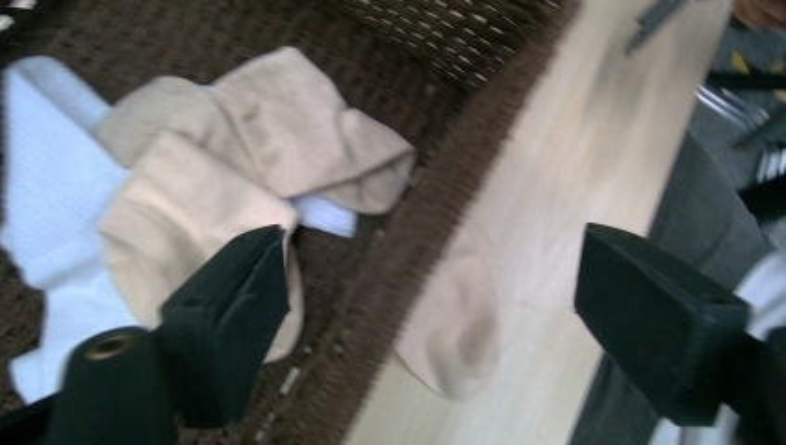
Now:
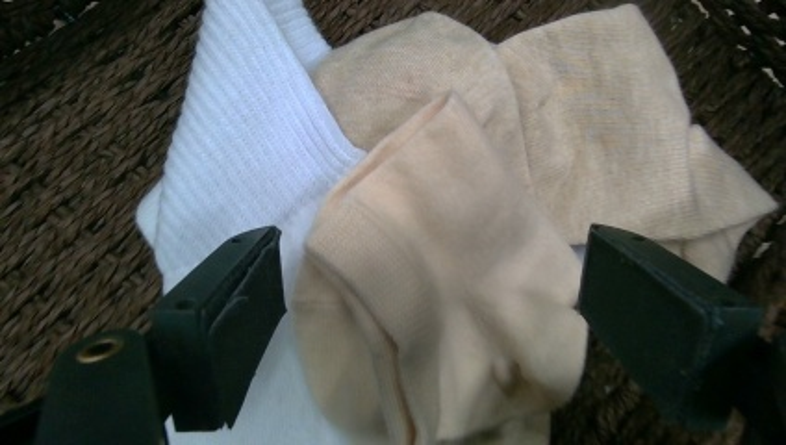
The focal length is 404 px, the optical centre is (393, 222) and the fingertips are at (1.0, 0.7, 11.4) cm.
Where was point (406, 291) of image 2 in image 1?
[164, 243]
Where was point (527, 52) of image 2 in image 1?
[232, 88]
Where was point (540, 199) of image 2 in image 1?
[262, 174]
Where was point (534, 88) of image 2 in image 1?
[238, 109]
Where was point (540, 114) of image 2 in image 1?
[249, 123]
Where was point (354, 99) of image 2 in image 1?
[119, 141]
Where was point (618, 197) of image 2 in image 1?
[307, 163]
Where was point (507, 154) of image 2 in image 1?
[223, 153]
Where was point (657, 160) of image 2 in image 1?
[321, 137]
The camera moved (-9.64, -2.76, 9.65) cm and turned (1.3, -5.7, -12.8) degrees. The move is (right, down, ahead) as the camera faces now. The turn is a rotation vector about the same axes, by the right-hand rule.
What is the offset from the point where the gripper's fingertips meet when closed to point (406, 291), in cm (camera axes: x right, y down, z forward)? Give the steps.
Match in image 1: (164, 243)
Lens distortion: small
With the camera's turn undone = (164, 243) rotated by (-1.3, 5.7, 12.8) degrees = (214, 206)
Parallax in x = 214 - 406 = -192 px
Pixels from centre = 214 - 393 = -179 px
Depth = (focal length * move right - pixels from centre * move ahead) / parallax = (404 * (-9.64) - (-179) * 9.65) / (-192) = (-3894.56 - (-1727.35)) / (-192) = -2167.21 / (-192) = 11.3 cm
Right of the camera = (x - centre x) * depth / focal length = (406 - 393) * 11.3 / 404 = 0.4 cm
Down from the camera = (y - centre y) * depth / focal length = (291 - 222) * 11.3 / 404 = 1.9 cm
From the fingertips = (right, down, depth) - fingertips = (0.4, 1.9, 11.3) - (1.0, 0.7, 11.4) = (-0.6, 1.2, -0.1) cm
Between the fingers? maybe
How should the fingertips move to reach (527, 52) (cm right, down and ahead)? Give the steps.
Match in image 1: (232, 88)
Lens distortion: small
With the camera's turn undone = (232, 88) rotated by (-1.3, 5.7, 12.8) degrees = (309, 75)
Parallax in x = 309 - 527 = -218 px
Pixels from centre = 309 - 393 = -84 px
Depth = (focal length * move right - pixels from centre * move ahead) / parallax = (404 * (-9.64) - (-84) * 9.65) / (-218) = (-3894.56 - (-810.6)) / (-218) = -3083.96 / (-218) = 14.1 cm
Right of the camera = (x - centre x) * depth / focal length = (527 - 393) * 14.1 / 404 = 4.7 cm
Down from the camera = (y - centre y) * depth / focal length = (52 - 222) * 14.1 / 404 = -5.9 cm
From the fingertips = (right, down, depth) - fingertips = (4.7, -5.9, 14.1) - (1.0, 0.7, 11.4) = (3.7, -6.6, 2.7) cm
Between the fingers? no
